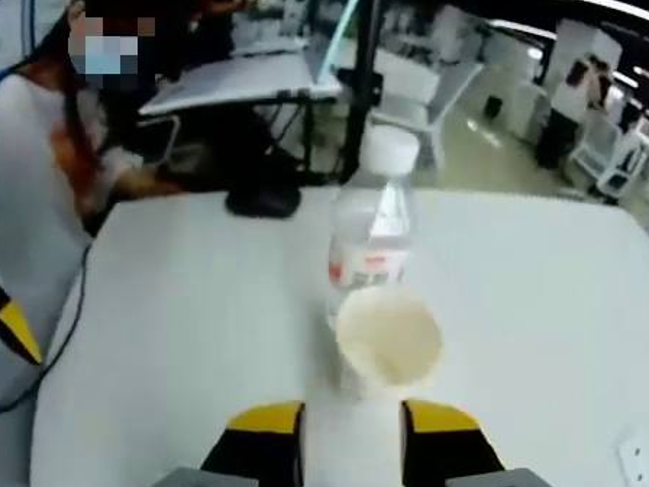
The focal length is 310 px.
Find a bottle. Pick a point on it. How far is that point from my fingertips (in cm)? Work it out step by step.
Where the fingertips would meet: at (368, 390), depth: about 12.8 cm
Bottle: at (375, 207), depth: about 17.7 cm
Forward = object depth - fingertip depth = 17.7 - 12.8 = 4.9 cm
Right of the fingertips: about 0.8 cm
Down from the fingertips: about -8.8 cm
Distance = sqrt(forward^2 + right^2 + down^2) = sqrt(4.9^2 + 0.8^2 + (-8.8)^2) = 10.1 cm
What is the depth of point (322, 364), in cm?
24.5
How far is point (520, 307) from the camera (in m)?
0.308
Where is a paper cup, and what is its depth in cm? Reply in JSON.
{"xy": [388, 336], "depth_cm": 18.8}
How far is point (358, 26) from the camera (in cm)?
37.7
